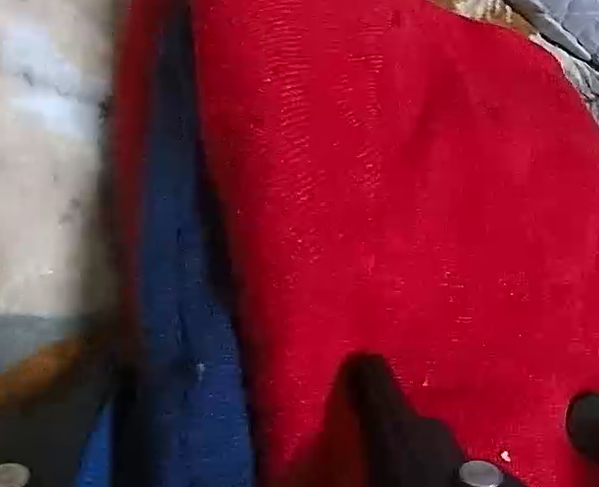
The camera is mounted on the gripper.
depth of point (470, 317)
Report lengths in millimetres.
Its depth is about 139 mm.

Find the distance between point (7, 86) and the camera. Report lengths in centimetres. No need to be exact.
About 12 cm from the camera.

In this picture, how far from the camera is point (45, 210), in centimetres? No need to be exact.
That's 12 cm.

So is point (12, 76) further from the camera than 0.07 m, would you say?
yes

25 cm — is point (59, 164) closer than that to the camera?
yes

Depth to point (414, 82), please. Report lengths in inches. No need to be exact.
6 in from the camera.

